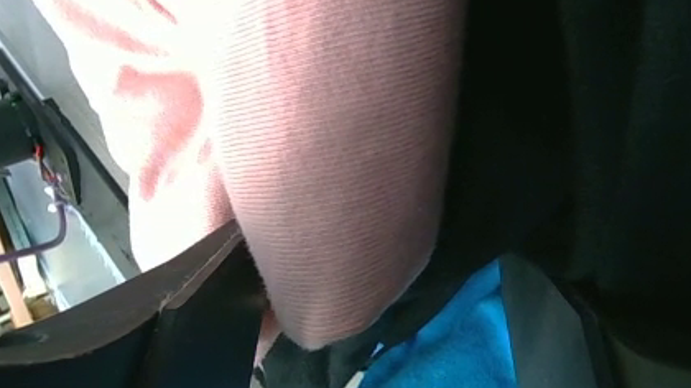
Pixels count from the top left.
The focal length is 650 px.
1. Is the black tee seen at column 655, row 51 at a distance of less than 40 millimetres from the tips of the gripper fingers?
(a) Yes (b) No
(b) No
